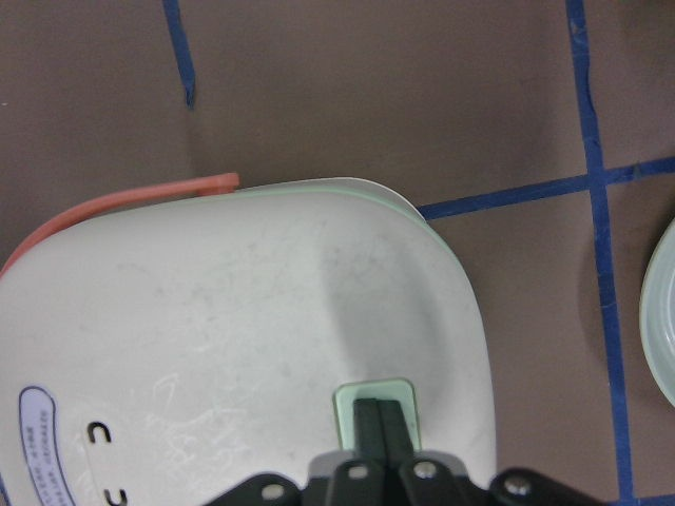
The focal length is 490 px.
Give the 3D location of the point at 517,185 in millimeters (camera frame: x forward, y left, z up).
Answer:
(312, -111, 41)

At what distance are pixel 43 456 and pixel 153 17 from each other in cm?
26.5

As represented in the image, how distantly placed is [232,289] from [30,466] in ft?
0.329

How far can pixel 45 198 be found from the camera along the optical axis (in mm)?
345

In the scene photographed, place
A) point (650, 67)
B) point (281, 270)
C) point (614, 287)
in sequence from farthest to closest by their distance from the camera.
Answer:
point (614, 287) > point (650, 67) > point (281, 270)

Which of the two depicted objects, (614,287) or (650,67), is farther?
(614,287)

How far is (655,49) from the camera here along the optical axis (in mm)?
288

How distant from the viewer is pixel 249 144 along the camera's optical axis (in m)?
0.323

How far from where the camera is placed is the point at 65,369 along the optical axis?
16.0 cm

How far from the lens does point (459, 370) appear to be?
0.155 metres

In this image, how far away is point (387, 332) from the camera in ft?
0.491

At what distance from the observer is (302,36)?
1.003ft

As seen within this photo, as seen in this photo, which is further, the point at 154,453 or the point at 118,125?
the point at 118,125

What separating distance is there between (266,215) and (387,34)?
19.9cm

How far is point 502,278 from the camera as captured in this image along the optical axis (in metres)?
0.326

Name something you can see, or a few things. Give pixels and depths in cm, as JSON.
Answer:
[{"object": "button", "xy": [375, 388], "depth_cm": 15.2}]

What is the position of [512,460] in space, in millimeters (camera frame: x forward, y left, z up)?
(353, -122, -153)

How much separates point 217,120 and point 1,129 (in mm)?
156
